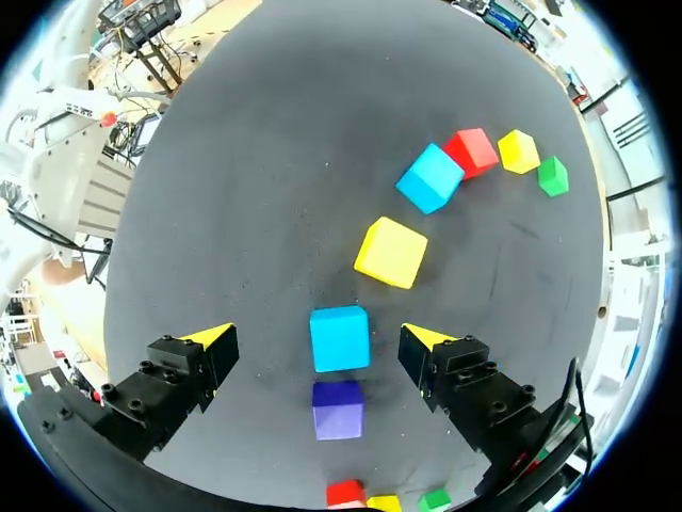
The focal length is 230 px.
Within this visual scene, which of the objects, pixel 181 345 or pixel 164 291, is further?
pixel 164 291

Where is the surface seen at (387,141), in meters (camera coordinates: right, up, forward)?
(0.045, 0.079, 0.148)

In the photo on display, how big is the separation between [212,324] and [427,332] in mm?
134

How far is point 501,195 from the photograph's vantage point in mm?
145

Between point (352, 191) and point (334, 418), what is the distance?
0.466 feet

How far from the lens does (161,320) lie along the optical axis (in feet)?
0.45

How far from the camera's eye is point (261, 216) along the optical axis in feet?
0.47

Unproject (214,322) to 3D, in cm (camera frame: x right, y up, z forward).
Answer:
(-7.7, -5.1, 13.7)

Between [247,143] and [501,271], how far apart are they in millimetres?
221

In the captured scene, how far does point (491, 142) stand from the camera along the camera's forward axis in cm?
15.0

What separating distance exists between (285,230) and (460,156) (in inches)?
5.31

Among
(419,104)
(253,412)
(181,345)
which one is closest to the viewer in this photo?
(181,345)

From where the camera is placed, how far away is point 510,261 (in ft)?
0.46

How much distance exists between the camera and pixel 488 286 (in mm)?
139

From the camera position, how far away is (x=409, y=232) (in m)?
0.11

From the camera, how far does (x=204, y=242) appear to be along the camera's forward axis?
0.14m

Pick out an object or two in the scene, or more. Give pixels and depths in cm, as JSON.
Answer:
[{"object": "blue cube", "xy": [339, 337], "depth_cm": 10.8}, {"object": "purple cube", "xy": [338, 408], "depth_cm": 10.3}, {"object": "yellow cube", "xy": [391, 253], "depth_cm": 11.0}, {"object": "table", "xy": [268, 160], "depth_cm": 14.7}]
